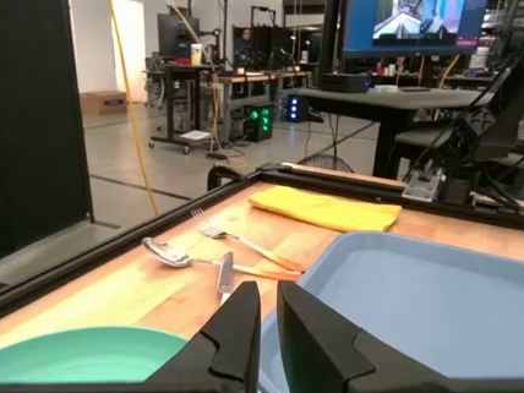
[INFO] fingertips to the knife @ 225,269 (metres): 0.366
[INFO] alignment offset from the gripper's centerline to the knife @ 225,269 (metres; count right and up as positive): -0.013, -0.157
